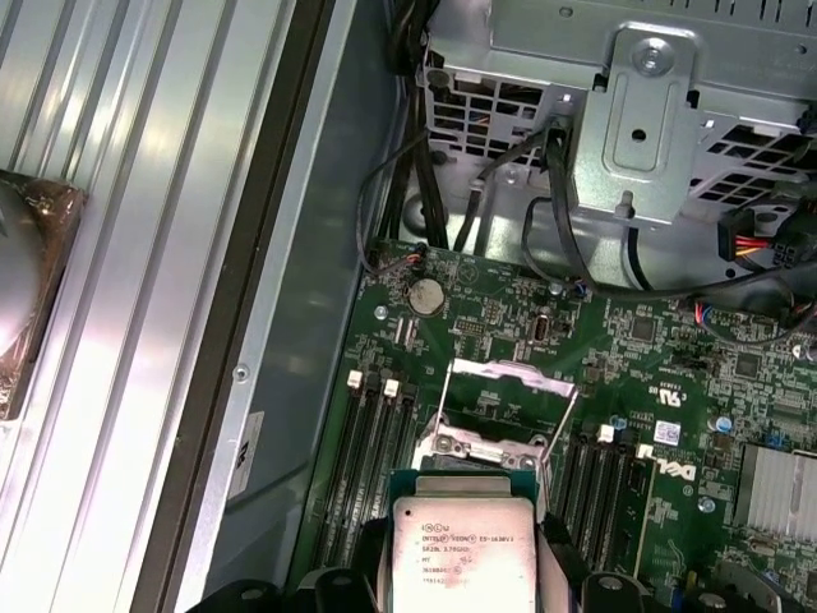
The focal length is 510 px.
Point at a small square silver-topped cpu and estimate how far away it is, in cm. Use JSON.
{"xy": [464, 554], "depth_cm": 14.6}
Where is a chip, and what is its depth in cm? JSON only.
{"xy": [642, 331], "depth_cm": 28.3}
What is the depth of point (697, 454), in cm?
27.4
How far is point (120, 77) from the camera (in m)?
0.338
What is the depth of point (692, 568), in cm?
26.8
